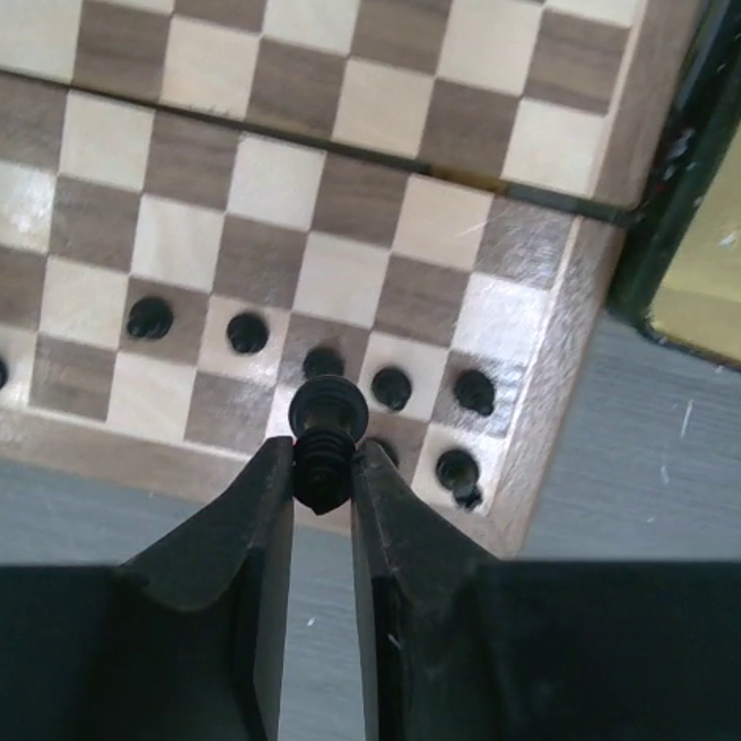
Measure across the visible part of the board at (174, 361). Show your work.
True span ≈ 14.1 cm
Opposite edges: (145, 487), (228, 129)
Span in the image = √((228 − 145)² + (487 − 129)²) = 367 px
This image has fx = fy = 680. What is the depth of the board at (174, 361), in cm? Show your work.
Distance from the camera = focal length × true span ÷ span in the image = 680 × 14.1 ÷ 367 = 26.1 cm
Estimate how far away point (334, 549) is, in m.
0.308
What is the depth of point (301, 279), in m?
0.251
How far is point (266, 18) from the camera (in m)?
0.229
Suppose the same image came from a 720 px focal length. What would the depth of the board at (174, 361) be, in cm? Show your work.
Distance from the camera = focal length × true span ÷ span in the image = 720 × 14.1 ÷ 367 = 27.7 cm
